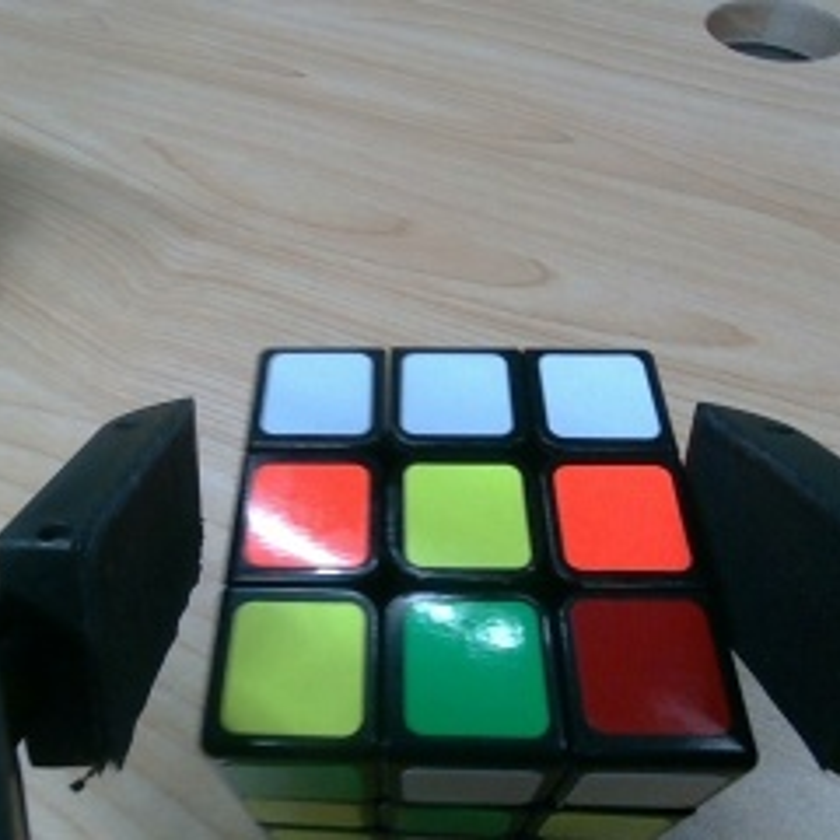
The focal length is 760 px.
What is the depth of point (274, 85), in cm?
26.6
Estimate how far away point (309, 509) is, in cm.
8.0
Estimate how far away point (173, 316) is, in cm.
19.5
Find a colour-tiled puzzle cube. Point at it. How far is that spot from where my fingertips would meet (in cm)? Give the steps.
Where the fingertips would meet: at (422, 463), depth ≈ 11.2 cm
Colour-tiled puzzle cube: at (474, 673), depth ≈ 7.0 cm
Forward = object depth - fingertip depth = 7.0 - 11.2 = -4.2 cm
Right of the fingertips ≈ 0.1 cm
Down from the fingertips ≈ 1.7 cm
Total distance = sqrt(forward^2 + right^2 + down^2) = sqrt((-4.2)^2 + 0.1^2 + 1.7^2) = 4.5 cm
